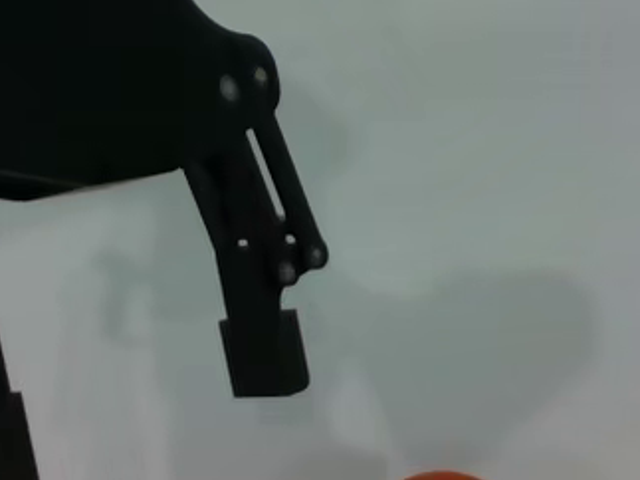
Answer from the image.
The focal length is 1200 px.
What distance is pixel column 573, row 344 from the camera at (centimeters)? Return JSON.
Answer:
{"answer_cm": 43.4}
how far between pixel column 502, row 389 and pixel column 155, row 268
(Unit: centimeters) Return JSON.
Answer:
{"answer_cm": 13.3}
Pixel column 155, row 268 is how far from the camera (centimeters)? Return JSON.
Answer:
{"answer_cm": 44.1}
